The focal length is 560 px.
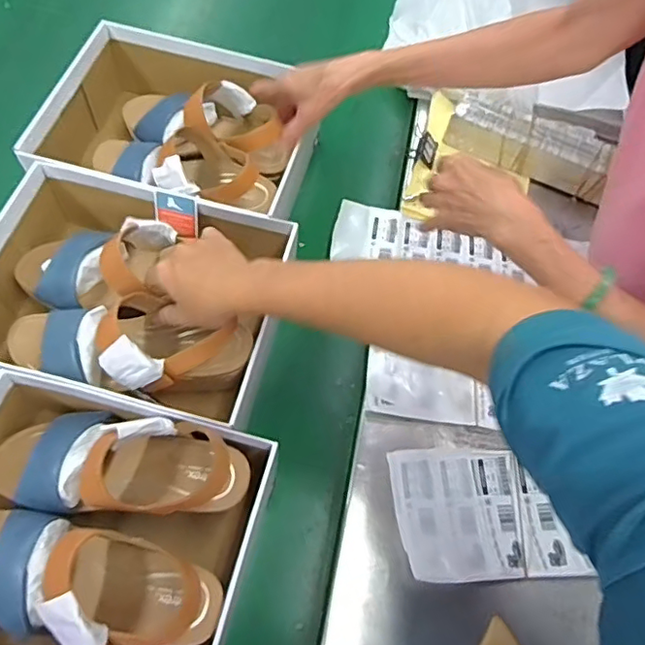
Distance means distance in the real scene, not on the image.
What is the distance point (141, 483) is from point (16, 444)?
0.15 metres

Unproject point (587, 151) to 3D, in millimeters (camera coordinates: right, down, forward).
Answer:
(340, -219, 737)

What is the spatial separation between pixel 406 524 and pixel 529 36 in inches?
20.06

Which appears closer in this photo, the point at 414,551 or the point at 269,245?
the point at 414,551

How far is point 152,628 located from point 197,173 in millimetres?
486

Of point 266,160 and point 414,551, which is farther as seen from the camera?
point 266,160

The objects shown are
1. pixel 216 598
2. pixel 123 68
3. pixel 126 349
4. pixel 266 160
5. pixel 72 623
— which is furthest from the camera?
pixel 123 68

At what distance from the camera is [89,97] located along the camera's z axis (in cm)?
73.0

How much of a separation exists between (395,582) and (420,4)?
0.80 metres

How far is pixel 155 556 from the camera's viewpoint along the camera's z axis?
46.6 cm

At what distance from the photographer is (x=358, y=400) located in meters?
0.63

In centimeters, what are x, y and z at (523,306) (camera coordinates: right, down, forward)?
(11.9, -1.0, 33.7)

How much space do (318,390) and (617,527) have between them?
0.42 meters

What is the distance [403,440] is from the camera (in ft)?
1.95

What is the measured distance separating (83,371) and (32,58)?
1.968 ft

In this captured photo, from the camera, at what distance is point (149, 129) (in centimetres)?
74.0

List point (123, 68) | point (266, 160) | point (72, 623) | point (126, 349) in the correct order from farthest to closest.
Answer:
point (123, 68) > point (266, 160) > point (126, 349) > point (72, 623)

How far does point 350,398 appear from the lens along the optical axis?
0.63 meters

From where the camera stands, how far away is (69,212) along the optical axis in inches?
25.98

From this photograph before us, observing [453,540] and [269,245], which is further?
[269,245]

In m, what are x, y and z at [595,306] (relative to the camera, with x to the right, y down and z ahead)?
(0.220, -0.013, 0.462)

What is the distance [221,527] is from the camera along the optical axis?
21.50 inches

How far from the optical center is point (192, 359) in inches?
20.99
